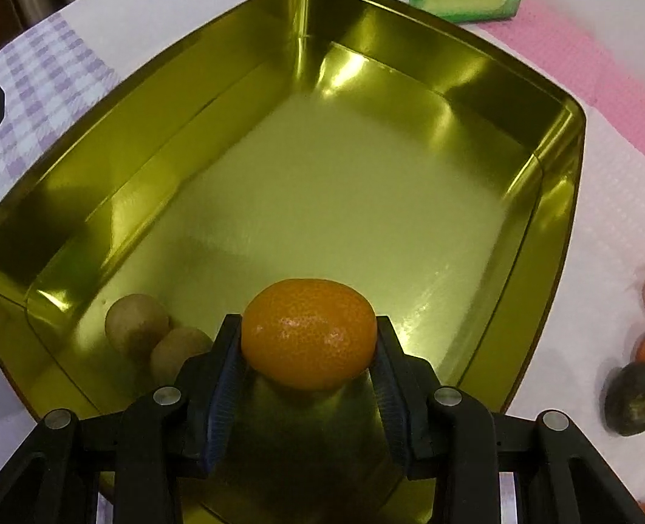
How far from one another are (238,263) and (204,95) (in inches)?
3.63

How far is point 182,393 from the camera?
0.263 ft

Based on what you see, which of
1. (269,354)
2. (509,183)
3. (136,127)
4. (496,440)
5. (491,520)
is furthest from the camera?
(509,183)

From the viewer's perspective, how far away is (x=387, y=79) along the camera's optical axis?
198mm

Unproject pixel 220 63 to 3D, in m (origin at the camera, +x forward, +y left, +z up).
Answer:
(0.166, 0.052, 0.100)

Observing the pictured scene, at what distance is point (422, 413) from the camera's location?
79 millimetres

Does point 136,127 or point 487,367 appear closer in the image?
point 487,367

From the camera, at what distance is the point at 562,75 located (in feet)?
0.752

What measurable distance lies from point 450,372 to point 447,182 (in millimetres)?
90

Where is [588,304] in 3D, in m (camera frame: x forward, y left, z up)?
(0.155, -0.135, -0.025)

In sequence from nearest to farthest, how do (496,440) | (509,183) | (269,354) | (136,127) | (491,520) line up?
(491,520) → (496,440) → (269,354) → (136,127) → (509,183)

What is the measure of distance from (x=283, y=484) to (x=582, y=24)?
46.2cm

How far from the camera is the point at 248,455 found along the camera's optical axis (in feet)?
0.406

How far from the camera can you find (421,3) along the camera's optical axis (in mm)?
208

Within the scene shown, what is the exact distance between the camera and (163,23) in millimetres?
215

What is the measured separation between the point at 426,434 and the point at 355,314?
1.74 inches

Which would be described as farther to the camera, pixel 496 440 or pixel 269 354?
pixel 269 354

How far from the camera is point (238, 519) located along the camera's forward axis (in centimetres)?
11.3

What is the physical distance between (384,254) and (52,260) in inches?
5.94

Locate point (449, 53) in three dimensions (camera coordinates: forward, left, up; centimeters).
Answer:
(17.0, -7.0, 10.9)

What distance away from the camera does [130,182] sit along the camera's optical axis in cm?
16.1

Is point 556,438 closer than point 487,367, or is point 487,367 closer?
point 556,438

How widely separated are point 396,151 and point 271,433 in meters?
0.140
